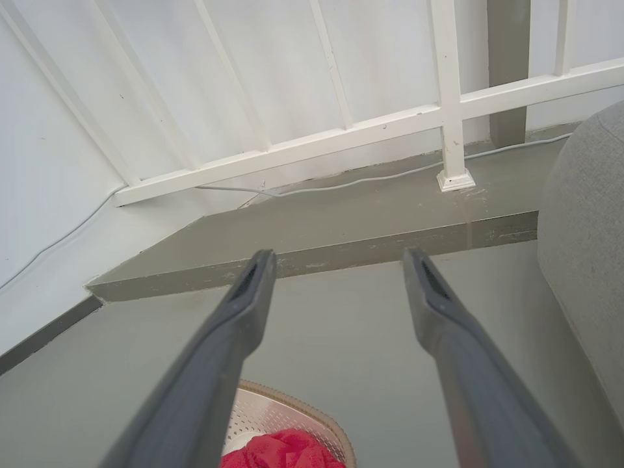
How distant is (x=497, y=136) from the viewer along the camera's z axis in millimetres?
749

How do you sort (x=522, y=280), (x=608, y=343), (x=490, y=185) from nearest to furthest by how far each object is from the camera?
1. (x=608, y=343)
2. (x=522, y=280)
3. (x=490, y=185)

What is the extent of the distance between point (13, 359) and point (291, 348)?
814 mm

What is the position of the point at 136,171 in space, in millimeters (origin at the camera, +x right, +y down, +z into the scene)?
(-459, -163, 850)

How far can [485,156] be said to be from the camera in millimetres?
737

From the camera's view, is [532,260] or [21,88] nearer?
[532,260]

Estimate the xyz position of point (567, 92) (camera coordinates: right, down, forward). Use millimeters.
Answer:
(456, -253, 532)

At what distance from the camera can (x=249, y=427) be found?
0.424 m

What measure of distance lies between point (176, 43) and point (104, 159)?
0.344 metres

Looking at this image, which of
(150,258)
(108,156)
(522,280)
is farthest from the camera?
(150,258)

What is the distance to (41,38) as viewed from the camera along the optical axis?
65.6cm

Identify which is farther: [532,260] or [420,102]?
[420,102]

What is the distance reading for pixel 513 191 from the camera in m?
0.608

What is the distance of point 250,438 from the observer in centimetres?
42.1

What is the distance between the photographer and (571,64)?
0.515 meters

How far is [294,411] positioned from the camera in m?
0.375

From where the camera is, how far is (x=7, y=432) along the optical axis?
2.212ft

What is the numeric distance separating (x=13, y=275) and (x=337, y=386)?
841 mm

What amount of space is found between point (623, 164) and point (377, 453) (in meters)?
0.423

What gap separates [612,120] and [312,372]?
1.691ft

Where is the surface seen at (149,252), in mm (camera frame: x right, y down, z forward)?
(-463, 53, 932)

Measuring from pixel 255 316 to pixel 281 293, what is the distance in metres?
0.635

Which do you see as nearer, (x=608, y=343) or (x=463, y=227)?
(x=608, y=343)
